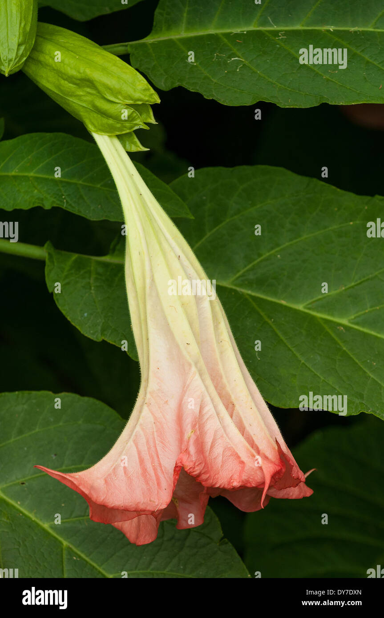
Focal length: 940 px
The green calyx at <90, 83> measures 4 centimeters across.
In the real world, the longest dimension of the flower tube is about 19 centimeters.
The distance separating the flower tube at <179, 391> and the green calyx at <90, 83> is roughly 16 centimeters.
